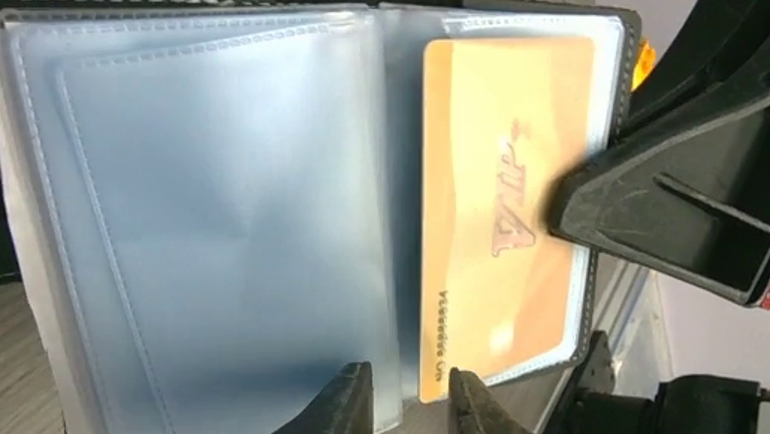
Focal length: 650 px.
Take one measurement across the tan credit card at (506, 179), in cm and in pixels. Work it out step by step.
Physical span ≈ 8.4 cm
Edges: (504, 370), (509, 39)
Apparent span = √((509 - 504)² + (370 - 39)²) = 331 px
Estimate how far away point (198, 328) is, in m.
0.126
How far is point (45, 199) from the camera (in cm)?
10.5
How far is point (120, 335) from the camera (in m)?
0.119
